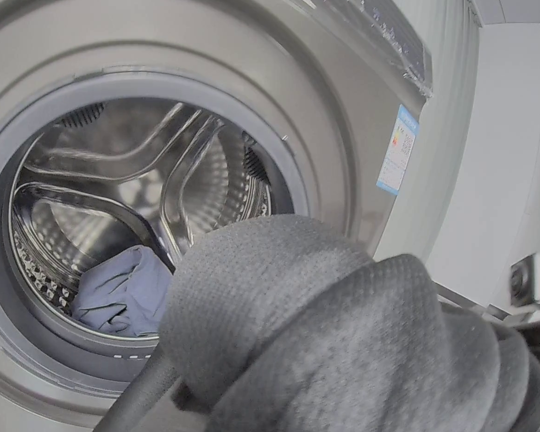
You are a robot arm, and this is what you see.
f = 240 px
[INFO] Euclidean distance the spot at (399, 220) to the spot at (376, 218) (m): 1.38
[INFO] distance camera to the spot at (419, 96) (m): 0.28
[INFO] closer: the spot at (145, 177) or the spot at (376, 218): spot at (376, 218)
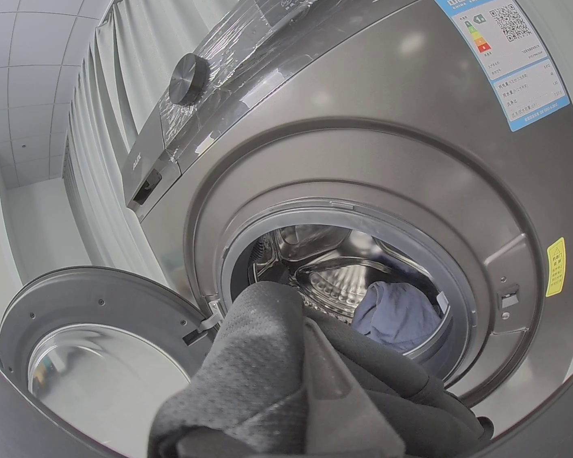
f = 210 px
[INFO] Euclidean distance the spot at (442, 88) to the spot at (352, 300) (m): 0.54
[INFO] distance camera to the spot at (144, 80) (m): 0.92
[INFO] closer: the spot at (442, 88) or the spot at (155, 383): spot at (442, 88)
